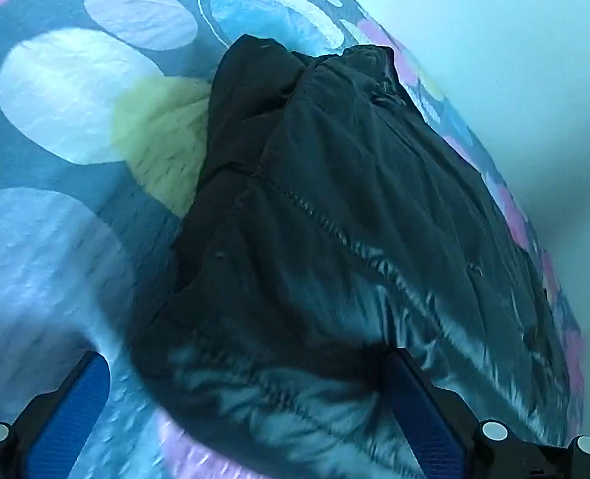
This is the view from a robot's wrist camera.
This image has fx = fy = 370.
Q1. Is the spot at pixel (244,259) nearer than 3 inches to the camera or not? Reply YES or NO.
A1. NO

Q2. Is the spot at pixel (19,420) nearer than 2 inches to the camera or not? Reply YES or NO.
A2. NO

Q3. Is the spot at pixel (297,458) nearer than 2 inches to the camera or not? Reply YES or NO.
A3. NO

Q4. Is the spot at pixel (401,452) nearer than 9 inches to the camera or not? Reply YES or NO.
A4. YES

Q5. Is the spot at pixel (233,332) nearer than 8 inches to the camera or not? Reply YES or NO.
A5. YES

